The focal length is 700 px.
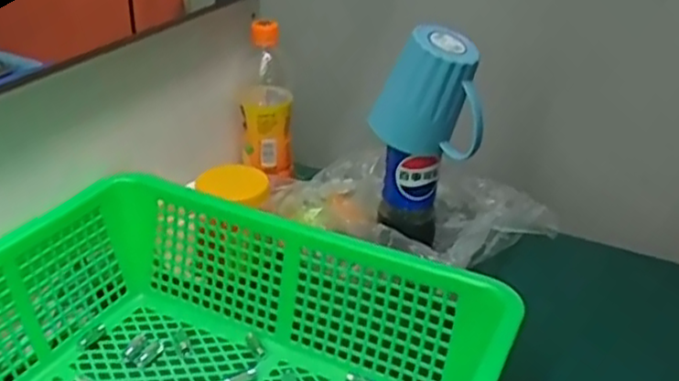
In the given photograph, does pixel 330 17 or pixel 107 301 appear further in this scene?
pixel 330 17

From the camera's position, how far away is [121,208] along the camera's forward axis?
0.67 metres

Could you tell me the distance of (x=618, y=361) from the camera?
0.82 metres

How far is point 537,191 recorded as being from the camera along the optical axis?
124.5 centimetres

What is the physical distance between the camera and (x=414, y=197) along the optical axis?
722 mm

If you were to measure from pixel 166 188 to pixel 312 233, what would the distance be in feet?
0.51

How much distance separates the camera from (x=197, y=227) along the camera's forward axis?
64.7cm

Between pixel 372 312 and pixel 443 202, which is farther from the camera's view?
pixel 443 202

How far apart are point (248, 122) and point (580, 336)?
0.47m

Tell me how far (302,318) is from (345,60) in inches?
41.42

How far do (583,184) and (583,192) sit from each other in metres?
0.01

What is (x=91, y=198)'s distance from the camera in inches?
24.66

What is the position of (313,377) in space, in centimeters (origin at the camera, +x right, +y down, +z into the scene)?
(-2.2, 16.0, 59.8)

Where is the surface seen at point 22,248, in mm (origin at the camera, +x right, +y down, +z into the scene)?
(-258, 47, 570)

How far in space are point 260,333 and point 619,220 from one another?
2.132ft

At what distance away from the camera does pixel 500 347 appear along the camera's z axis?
515 millimetres

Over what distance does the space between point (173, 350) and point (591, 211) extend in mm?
695

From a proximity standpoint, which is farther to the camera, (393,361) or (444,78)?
(444,78)

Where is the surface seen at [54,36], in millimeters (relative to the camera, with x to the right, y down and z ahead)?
(-590, -320, 1452)

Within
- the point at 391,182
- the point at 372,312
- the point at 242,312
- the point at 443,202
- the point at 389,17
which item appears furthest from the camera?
the point at 389,17

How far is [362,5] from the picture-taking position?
4.680ft

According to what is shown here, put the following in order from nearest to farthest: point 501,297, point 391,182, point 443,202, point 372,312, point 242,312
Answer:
1. point 501,297
2. point 372,312
3. point 242,312
4. point 391,182
5. point 443,202

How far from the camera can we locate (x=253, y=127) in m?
0.82
